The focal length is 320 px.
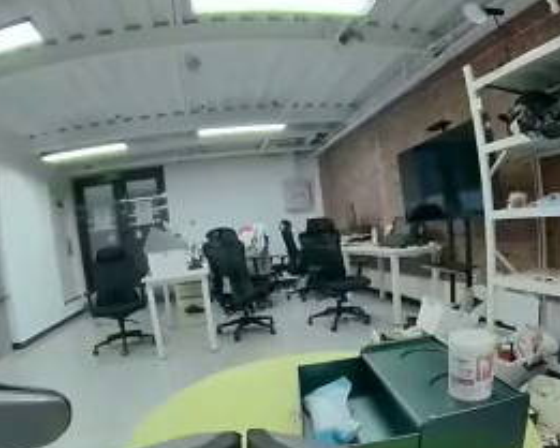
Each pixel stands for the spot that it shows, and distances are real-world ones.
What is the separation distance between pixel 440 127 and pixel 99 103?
3.963 m

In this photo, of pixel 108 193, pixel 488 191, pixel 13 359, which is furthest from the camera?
pixel 108 193

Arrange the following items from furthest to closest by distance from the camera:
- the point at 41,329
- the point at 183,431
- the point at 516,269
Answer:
the point at 41,329, the point at 516,269, the point at 183,431

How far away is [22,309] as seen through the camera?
11.375 ft

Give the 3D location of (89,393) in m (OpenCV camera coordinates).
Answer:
(-1.521, 1.327, 2.110)

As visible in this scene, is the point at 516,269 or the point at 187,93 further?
the point at 187,93

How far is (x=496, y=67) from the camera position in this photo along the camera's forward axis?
2.568 m

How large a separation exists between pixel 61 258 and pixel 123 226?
1.227 metres

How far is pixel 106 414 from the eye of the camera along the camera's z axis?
180.2 centimetres

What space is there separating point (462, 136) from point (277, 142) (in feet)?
11.735

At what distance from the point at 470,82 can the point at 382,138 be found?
250.1 centimetres

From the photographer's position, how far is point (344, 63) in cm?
393.5

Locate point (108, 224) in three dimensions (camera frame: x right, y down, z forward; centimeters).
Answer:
(-288.6, -6.0, 508.2)

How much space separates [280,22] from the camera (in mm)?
2957

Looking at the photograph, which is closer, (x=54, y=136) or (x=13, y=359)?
(x=13, y=359)

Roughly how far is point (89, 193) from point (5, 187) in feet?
5.087

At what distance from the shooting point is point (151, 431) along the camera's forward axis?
1.452ft

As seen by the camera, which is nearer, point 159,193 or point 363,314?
point 363,314

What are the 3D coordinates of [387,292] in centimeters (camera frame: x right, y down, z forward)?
(154.7, 95.2, 452.6)

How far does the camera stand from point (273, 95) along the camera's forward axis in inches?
185.08

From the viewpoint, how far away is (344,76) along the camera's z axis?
14.081 ft

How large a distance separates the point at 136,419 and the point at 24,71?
3.087 meters

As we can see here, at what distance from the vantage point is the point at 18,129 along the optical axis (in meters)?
3.802
